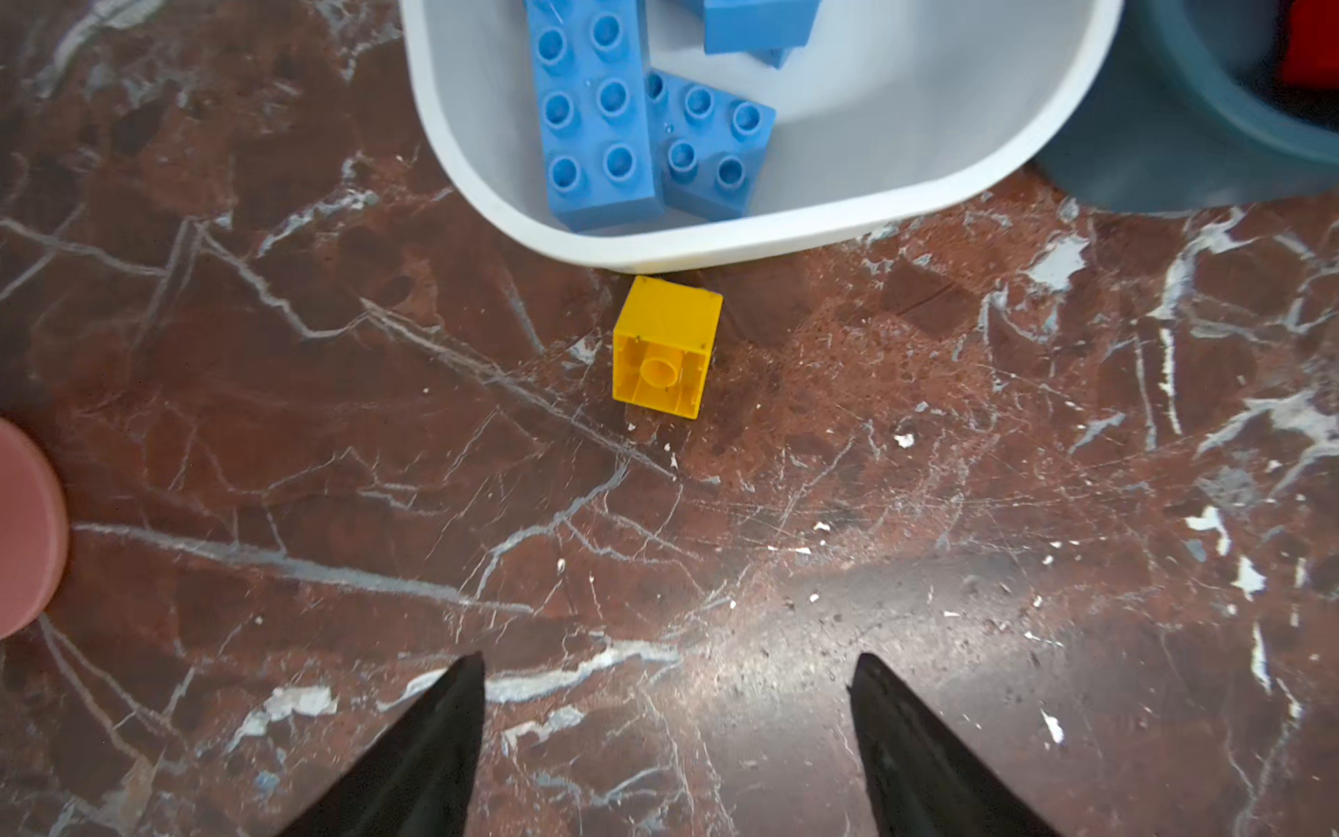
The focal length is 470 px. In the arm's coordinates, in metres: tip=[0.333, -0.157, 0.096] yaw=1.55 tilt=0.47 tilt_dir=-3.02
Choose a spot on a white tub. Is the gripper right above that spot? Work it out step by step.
White tub: pixel (923, 94)
Spot straight below the gripper: (681, 554)
Error right in the picture ≈ 0.083 m
Error up in the picture ≈ 0.151 m
Picture right, in the arm's axes = (cos(yaw), sin(yaw)) = (cos(1.55), sin(1.55)) = (0.021, 1.000)
Picture up, in the arm's axes = (-sin(yaw), cos(yaw)) = (-1.000, 0.021)
Move = error right × picture right + error up × picture up = 0.083 × (0.021, 1.000) + 0.151 × (-1.000, 0.021) = (-0.149, 0.086) m
New position = tip + move = (0.333, -0.157) + (-0.149, 0.086) = (0.184, -0.071) m
Length of the move = √((-0.149)² + 0.086²) = 0.172 m
Lined up (within 0.02 m)? 0.172 ≥ 0.02, so no
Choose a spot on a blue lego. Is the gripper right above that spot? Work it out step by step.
Blue lego: pixel (588, 36)
Spot straight below the gripper: (681, 554)
Error right in the picture ≈ -0.022 m
Error up in the picture ≈ 0.148 m
Picture right, in the arm's axes = (cos(yaw), sin(yaw)) = (cos(1.55), sin(1.55)) = (0.021, 1.000)
Picture up, in the arm's axes = (-sin(yaw), cos(yaw)) = (-1.000, 0.021)
Move = error right × picture right + error up × picture up = -0.022 × (0.021, 1.000) + 0.148 × (-1.000, 0.021) = (-0.148, -0.019) m
New position = tip + move = (0.333, -0.157) + (-0.148, -0.019) = (0.185, -0.176) m
Length of the move = √((-0.148)² + (-0.019)²) = 0.149 m
Lined up (within 0.02 m)? 0.149 ≥ 0.02, so no
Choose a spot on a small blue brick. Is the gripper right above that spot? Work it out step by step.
Small blue brick: pixel (713, 129)
Spot straight below the gripper: (681, 554)
Error right in the picture ≈ 0.012 m
Error up in the picture ≈ 0.136 m
Picture right, in the arm's axes = (cos(yaw), sin(yaw)) = (cos(1.55), sin(1.55)) = (0.021, 1.000)
Picture up, in the arm's axes = (-sin(yaw), cos(yaw)) = (-1.000, 0.021)
Move = error right × picture right + error up × picture up = 0.012 × (0.021, 1.000) + 0.136 × (-1.000, 0.021) = (-0.136, 0.015) m
New position = tip + move = (0.333, -0.157) + (-0.136, 0.015) = (0.197, -0.142) m
Length of the move = √((-0.136)² + 0.015²) = 0.137 m
Lined up (within 0.02 m)? 0.137 ≥ 0.02, so no
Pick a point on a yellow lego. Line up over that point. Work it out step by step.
Yellow lego: pixel (671, 315)
Spot straight below the gripper: (681, 554)
Error right in the picture ≈ -0.002 m
Error up in the picture ≈ 0.081 m
Picture right, in the arm's axes = (cos(yaw), sin(yaw)) = (cos(1.55), sin(1.55)) = (0.021, 1.000)
Picture up, in the arm's axes = (-sin(yaw), cos(yaw)) = (-1.000, 0.021)
Move = error right × picture right + error up × picture up = -0.002 × (0.021, 1.000) + 0.081 × (-1.000, 0.021) = (-0.081, 0.000) m
New position = tip + move = (0.333, -0.157) + (-0.081, 0.000) = (0.252, -0.157) m
Length of the move = √((-0.081)² + 0.000²) = 0.081 m
Lined up already (within 0.02 m)? 0.081 ≥ 0.02, so no
